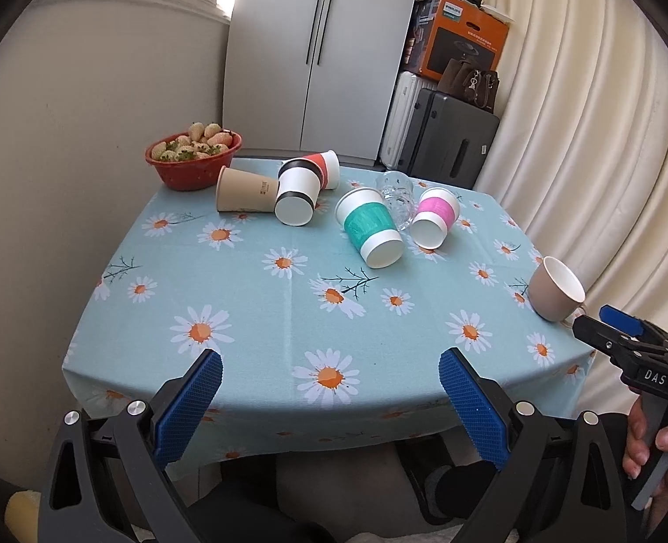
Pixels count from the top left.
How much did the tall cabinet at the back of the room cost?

Can't tell from the photo.

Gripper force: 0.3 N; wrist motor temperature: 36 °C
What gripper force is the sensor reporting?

0.3 N

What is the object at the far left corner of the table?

It is a red bowl filled with pale, roundish items.

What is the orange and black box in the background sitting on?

On top of the suitcases.

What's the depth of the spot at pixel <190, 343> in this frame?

~23.4 cm.

